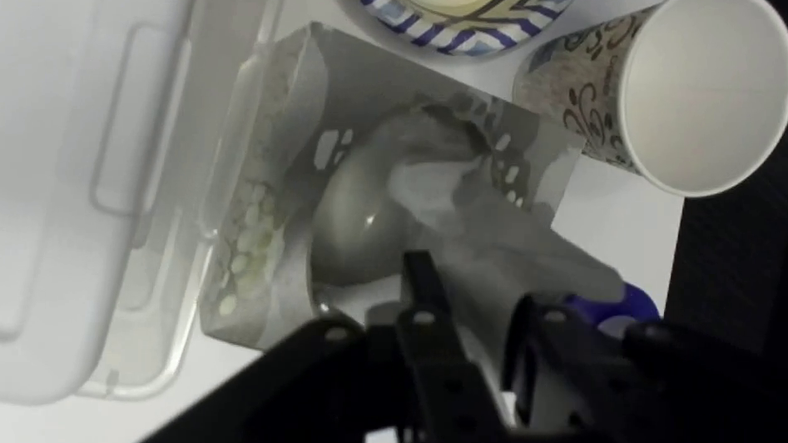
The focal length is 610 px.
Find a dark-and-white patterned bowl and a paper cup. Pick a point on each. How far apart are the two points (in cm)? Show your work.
Dark-and-white patterned bowl: pixel (476, 29), depth ≈ 31.4 cm
Paper cup: pixel (668, 83), depth ≈ 31.9 cm
Offset across the image ≈ 10.5 cm
Depth offset = 31.9 − 31.4 = 0.5 cm
Total distance = √(offset across the image² + depth offset²) = √(10.5² + 0.5²) = 10.5 cm
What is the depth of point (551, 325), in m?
0.13
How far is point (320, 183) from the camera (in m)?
0.21
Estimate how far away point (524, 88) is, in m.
0.34
